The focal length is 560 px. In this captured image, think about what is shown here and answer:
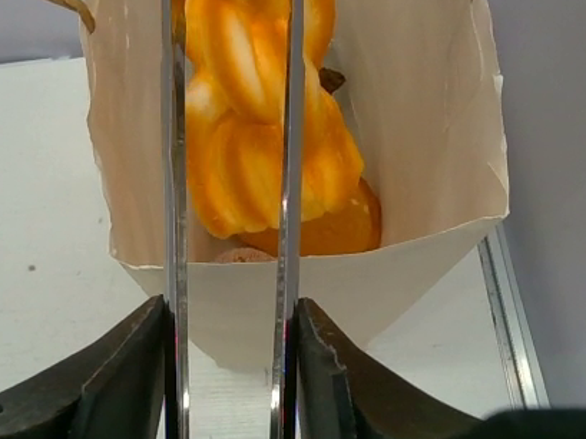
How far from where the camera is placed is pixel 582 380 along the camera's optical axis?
1.440 ft

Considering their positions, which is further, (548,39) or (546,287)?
(546,287)

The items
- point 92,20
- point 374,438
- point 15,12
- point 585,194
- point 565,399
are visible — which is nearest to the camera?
point 374,438

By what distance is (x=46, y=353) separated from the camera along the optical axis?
459 mm

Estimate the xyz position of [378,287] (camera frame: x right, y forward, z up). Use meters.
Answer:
(0.033, 0.216, -0.026)

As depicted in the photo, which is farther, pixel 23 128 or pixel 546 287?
pixel 23 128

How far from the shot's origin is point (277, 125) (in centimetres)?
19.8

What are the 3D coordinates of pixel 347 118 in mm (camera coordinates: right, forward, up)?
(45, 484, 85)

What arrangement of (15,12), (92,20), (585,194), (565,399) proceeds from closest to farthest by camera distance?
(92,20)
(585,194)
(565,399)
(15,12)

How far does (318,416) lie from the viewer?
9.4 cm

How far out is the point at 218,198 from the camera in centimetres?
20.7

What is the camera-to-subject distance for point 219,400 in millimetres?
444

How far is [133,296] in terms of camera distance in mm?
476

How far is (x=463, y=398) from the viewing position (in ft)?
1.478

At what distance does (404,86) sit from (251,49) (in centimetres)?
17.4

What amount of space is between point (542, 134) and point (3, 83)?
503mm

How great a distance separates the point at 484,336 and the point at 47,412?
446 millimetres

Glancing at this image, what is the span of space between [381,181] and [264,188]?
0.742 ft

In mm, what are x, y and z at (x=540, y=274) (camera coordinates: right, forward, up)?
(209, 485, -47)

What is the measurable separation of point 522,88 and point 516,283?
169 millimetres

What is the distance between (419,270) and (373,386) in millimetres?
124

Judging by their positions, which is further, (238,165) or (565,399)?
(565,399)

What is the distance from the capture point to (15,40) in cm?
54.1
